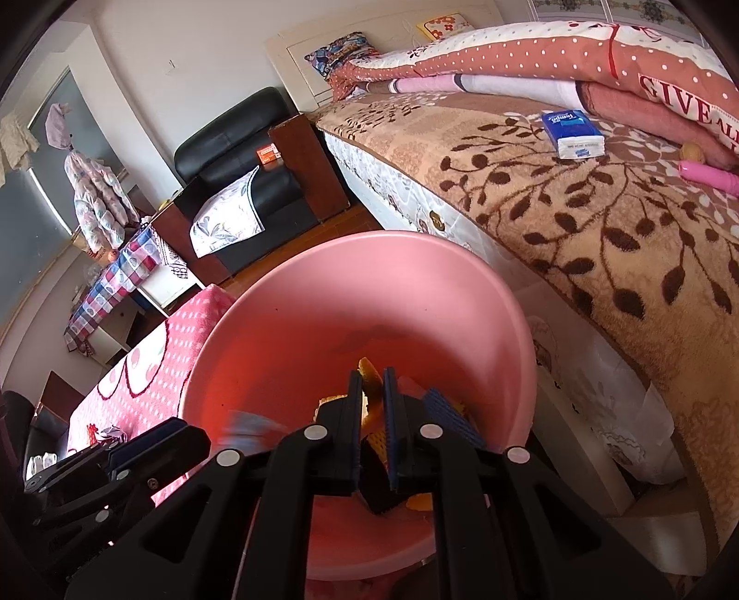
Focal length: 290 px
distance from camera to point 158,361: 28.1 cm
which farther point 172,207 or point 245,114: Point 245,114
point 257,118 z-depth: 133.7 cm
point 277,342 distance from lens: 24.7 cm
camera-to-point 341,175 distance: 127.3 cm
